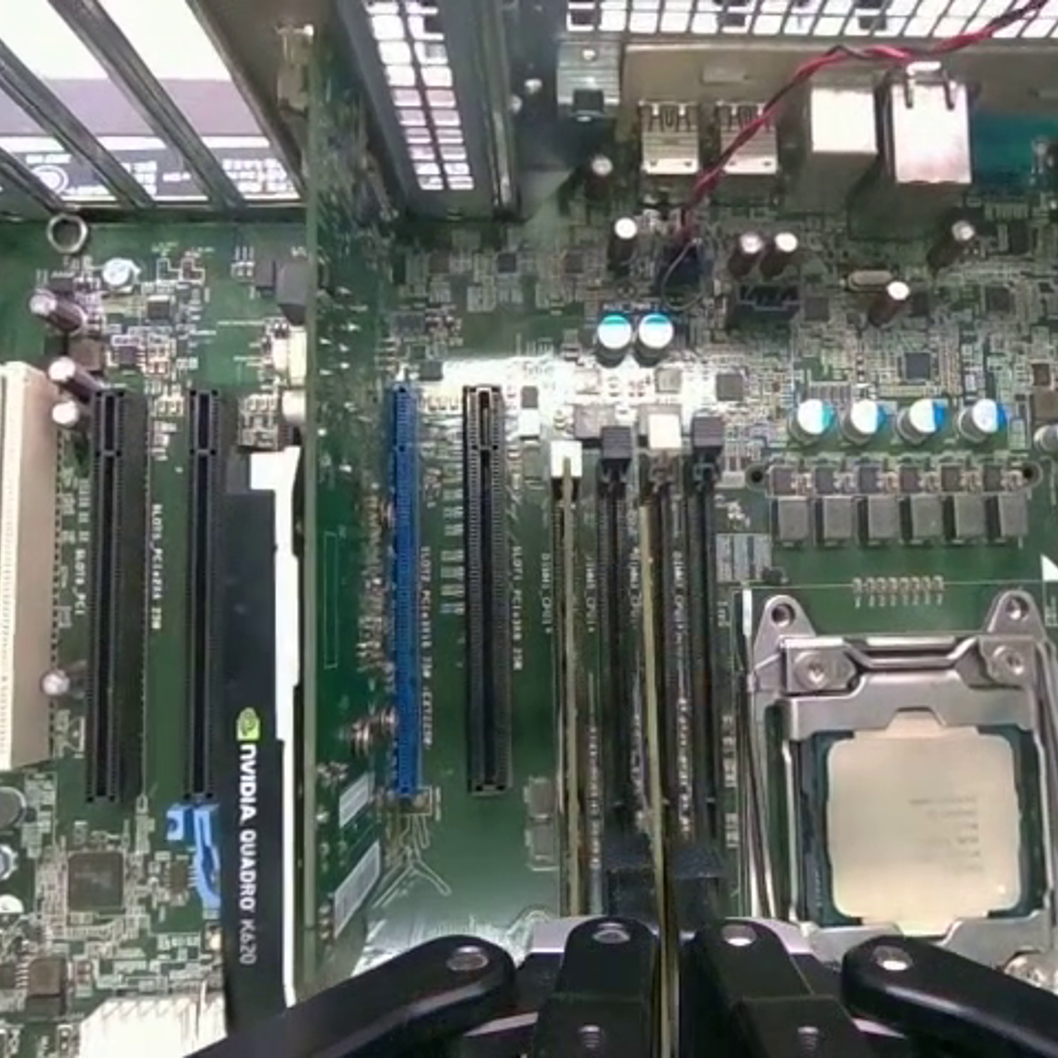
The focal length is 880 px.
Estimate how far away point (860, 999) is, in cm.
10.5
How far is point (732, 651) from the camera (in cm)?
20.0
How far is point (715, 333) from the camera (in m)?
0.207
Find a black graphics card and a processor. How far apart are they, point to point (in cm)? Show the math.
Black graphics card: pixel (254, 752), depth ≈ 12.7 cm
Processor: pixel (955, 827), depth ≈ 19.3 cm
Difference across the image ≈ 13.3 cm
Depth difference = 19.3 - 12.7 = 6.6 cm
Straight-line distance = sqrt(difference across the image^2 + depth difference^2) = sqrt(13.3^2 + 6.6^2) = 14.8 cm
